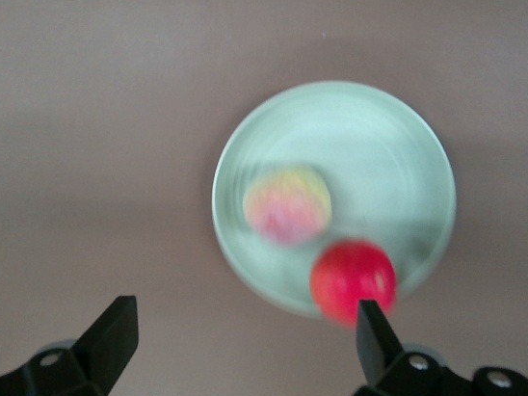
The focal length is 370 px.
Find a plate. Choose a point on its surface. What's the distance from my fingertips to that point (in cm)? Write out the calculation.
Where the fingertips would meet: at (250, 305), depth ≈ 16.4 cm
Plate: at (379, 148), depth ≈ 35.9 cm
Forward = object depth - fingertip depth = 35.9 - 16.4 = 19.5 cm
Right of the fingertips ≈ 11.1 cm
Down from the fingertips ≈ -8.0 cm
Straight-line distance = √(forward² + right² + down²) = √(19.5² + 11.1² + (-8.0)²) = 23.8 cm
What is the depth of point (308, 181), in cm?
31.6
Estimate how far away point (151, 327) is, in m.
0.424
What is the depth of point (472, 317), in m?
0.393
